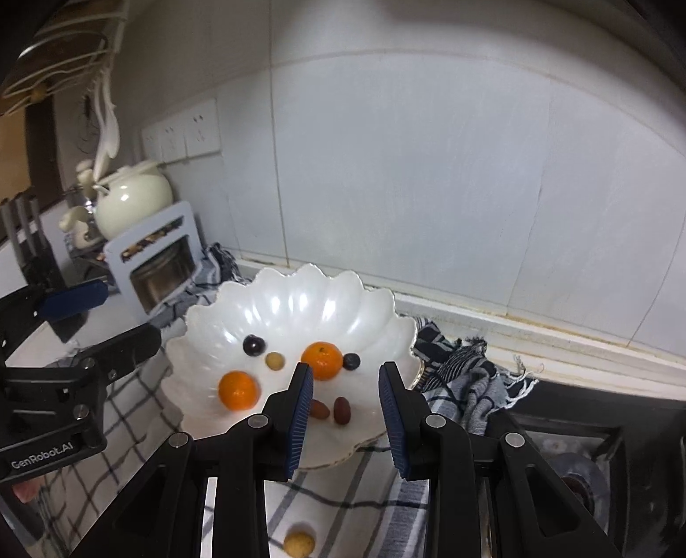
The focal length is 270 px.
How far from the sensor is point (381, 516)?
16.2 cm

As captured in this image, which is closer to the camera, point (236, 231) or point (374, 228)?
point (374, 228)

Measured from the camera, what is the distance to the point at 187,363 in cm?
26.8

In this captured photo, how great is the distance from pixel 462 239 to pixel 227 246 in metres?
0.400

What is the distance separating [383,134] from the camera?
10.85 inches

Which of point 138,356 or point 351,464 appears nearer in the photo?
point 138,356

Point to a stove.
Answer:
(575, 455)

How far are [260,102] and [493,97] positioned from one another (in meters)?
0.289

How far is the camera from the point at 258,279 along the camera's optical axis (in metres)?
0.374

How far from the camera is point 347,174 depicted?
1.048 feet

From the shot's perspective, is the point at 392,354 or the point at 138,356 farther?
the point at 392,354

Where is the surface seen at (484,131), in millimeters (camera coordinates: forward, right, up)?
(227, 147, 159)

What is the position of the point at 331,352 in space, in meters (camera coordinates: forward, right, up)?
(0.291, -0.013, -0.081)

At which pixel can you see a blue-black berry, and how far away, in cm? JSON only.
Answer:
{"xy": [351, 361], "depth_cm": 30.7}

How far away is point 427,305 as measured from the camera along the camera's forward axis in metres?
0.356

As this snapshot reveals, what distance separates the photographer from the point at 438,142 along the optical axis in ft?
0.840

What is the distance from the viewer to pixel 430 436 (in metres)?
0.069

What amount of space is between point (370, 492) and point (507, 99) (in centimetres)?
40.9

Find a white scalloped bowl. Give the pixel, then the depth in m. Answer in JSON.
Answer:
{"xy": [297, 297], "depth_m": 0.380}

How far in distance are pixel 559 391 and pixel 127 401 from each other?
0.585 m
